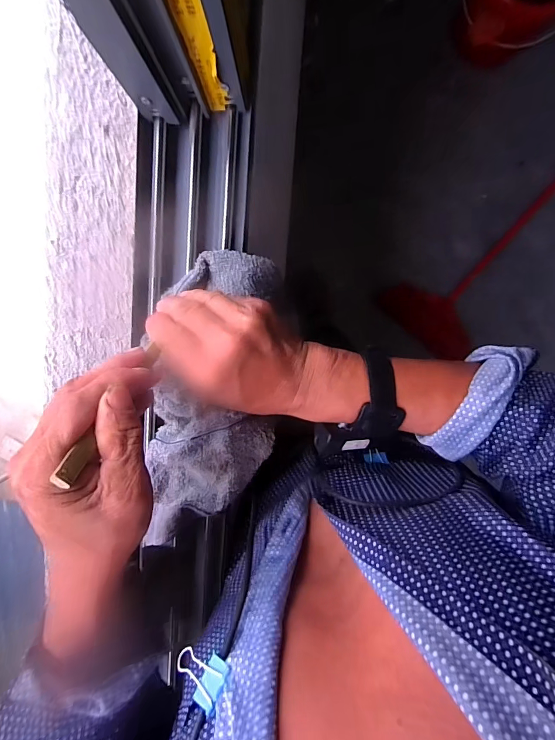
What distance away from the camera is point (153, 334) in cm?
29.1

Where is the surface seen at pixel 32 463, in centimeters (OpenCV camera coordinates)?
(-12.9, 4.9, 19.8)

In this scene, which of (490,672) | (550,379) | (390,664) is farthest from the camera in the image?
(550,379)

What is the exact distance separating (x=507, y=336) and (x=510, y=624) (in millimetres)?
1740

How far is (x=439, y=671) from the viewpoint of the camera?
0.173m

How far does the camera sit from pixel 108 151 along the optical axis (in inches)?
14.68

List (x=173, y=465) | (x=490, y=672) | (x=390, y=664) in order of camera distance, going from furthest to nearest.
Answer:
(x=173, y=465) > (x=390, y=664) > (x=490, y=672)

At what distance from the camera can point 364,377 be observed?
296 mm

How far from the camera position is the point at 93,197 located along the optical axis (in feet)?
1.244

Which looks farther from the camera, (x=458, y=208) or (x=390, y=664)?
(x=458, y=208)

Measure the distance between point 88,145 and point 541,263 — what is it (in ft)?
5.624

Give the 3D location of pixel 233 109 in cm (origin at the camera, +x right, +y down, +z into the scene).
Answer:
(-3.9, -23.4, 33.9)

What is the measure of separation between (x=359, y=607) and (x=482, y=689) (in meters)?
0.088

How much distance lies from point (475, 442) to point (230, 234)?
27.7cm

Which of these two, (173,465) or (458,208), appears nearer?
(173,465)

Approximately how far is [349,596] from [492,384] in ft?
0.598

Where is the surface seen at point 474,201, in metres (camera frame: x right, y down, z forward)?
(0.695, -0.594, 1.331)

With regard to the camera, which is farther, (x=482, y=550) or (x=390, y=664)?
(x=482, y=550)

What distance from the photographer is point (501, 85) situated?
121.6 centimetres

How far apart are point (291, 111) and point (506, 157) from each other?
0.757 m

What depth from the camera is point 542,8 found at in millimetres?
1067

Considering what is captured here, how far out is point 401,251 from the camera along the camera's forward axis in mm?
1396

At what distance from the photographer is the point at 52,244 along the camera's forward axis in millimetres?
385
